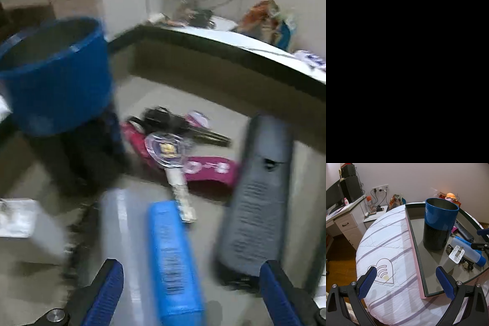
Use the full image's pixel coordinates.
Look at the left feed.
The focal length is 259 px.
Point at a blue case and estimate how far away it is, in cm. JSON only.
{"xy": [178, 281], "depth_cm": 12.4}
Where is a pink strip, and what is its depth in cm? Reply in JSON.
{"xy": [215, 172], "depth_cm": 17.7}
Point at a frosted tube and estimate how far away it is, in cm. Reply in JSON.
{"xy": [132, 281], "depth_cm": 12.3}
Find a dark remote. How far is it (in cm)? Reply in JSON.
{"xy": [257, 197], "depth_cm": 16.3}
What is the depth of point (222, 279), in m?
0.152
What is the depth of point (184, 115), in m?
0.220
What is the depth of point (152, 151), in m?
0.181
